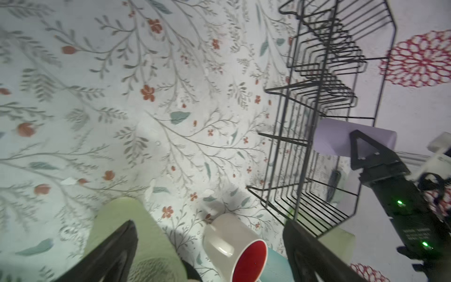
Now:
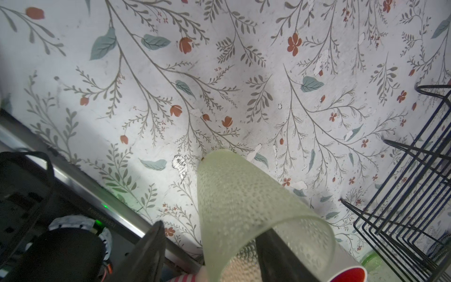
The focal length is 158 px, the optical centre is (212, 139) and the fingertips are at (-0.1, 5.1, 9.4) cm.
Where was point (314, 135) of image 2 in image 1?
[201, 151]
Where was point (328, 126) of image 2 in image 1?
[210, 140]
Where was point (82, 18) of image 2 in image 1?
out of view
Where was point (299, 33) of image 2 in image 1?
[149, 84]
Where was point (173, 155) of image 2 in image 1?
[59, 229]
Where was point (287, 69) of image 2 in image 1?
[151, 113]
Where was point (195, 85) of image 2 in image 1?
[56, 159]
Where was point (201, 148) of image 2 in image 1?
[90, 209]
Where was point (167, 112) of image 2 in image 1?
[31, 195]
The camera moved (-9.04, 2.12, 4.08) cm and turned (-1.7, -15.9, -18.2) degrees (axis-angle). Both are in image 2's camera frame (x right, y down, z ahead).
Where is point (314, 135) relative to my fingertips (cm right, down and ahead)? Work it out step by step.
Match in image 1: (201, 151)
Lens distortion: small
Corrected for the turn = (201, 151) rotated by (1.7, 15.9, 18.2) degrees = (242, 149)
Disparity in x = 242 - 314 = -72 px
Pixels from centre = 242 - 212 = 30 px
Depth = (focal length × move right - pixels from centre × move ahead) / disparity = (158 × (-9.04) - 30 × 4.08) / (-72) = (-1428.32 - 122.4) / (-72) = -1550.72 / (-72) = 21.5 cm
Right of the camera = (x - centre x) × depth / focal length = (314 - 212) × 21.5 / 158 = 13.9 cm
Down from the camera = (y - centre y) × depth / focal length = (135 - 139) × 21.5 / 158 = -0.5 cm
Offset = (right, down, depth) - fingertips = (13.9, -0.5, 21.5) - (-0.1, 5.1, 9.4) = (14.0, -5.6, 12.1) cm
Between the fingers? no
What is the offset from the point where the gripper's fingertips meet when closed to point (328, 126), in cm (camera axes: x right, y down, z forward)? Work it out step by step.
Match in image 1: (210, 140)
Lens distortion: small
Corrected for the turn = (210, 140) rotated by (1.7, 15.9, 18.2) degrees = (255, 142)
Disparity in x = 255 - 328 = -73 px
Pixels from centre = 255 - 212 = 43 px
Depth = (focal length × move right - pixels from centre × move ahead) / disparity = (158 × (-9.04) - 43 × 4.08) / (-73) = (-1428.32 - 175.44) / (-73) = -1603.76 / (-73) = 22.0 cm
Right of the camera ≈ 16.3 cm
Down from the camera ≈ -1.7 cm
Offset = (right, down, depth) - fingertips = (16.3, -1.7, 22.0) - (-0.1, 5.1, 9.4) = (16.4, -6.8, 12.6) cm
Between the fingers? no
